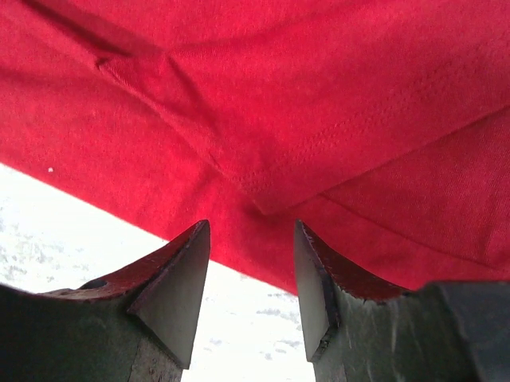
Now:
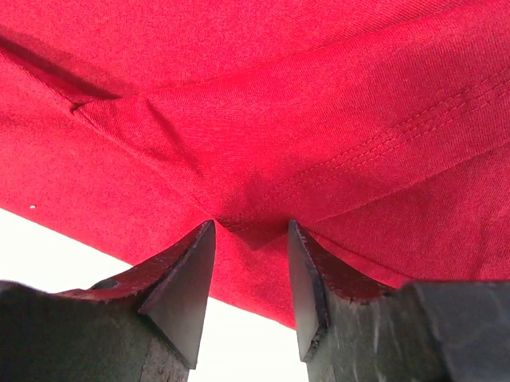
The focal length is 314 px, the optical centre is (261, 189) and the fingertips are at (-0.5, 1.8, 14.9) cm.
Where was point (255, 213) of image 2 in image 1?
[269, 175]
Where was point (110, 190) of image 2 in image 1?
[127, 152]
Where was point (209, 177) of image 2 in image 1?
[225, 134]
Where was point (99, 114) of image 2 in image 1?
[123, 69]
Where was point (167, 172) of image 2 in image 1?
[186, 128]
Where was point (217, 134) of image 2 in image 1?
[236, 91]
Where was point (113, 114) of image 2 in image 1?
[136, 70]
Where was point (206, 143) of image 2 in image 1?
[225, 101]
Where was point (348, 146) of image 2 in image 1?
[363, 106]
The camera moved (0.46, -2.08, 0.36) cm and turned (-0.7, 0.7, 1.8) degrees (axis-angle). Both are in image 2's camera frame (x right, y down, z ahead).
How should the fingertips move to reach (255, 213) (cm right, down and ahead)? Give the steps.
In image 1: (269, 175)
Lens distortion: small
Without the rotation = (269, 175) rotated by (0.7, -0.7, -1.8) degrees = (265, 171)
Shift in y = 171 - 213 = -42 px
Pixels from centre = 171 - 189 = -18 px
Depth = (focal length * move down - pixels from centre * move ahead) / shift = (314 * (-2.08) - (-18) * 0.36) / (-42) = (-653.12 - (-6.48)) / (-42) = -646.64 / (-42) = 15.4 cm
Right of the camera = (x - centre x) * depth / focal length = (255 - 261) * 15.4 / 314 = -0.3 cm
Down from the camera = (y - centre y) * depth / focal length = (213 - 189) * 15.4 / 314 = 1.2 cm
Offset = (right, down, depth) - fingertips = (-0.3, 1.2, 15.4) - (-0.5, 1.8, 14.9) = (0.2, -0.6, 0.5) cm
Between the fingers? maybe
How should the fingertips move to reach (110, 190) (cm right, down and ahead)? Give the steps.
In image 1: (127, 152)
Lens distortion: small
Without the rotation = (127, 152) rotated by (0.7, -0.7, -1.8) degrees = (121, 152)
Shift in y = 152 - 190 = -38 px
Pixels from centre = 152 - 189 = -37 px
Depth = (focal length * move down - pixels from centre * move ahead) / shift = (314 * (-2.08) - (-37) * 0.36) / (-38) = (-653.12 - (-13.32)) / (-38) = -639.8 / (-38) = 16.8 cm
Right of the camera = (x - centre x) * depth / focal length = (110 - 261) * 16.8 / 314 = -8.1 cm
Down from the camera = (y - centre y) * depth / focal length = (190 - 189) * 16.8 / 314 = 0.1 cm
Offset = (right, down, depth) - fingertips = (-8.1, 0.1, 16.8) - (-0.5, 1.8, 14.9) = (-7.6, -1.7, 1.9) cm
Between the fingers? no
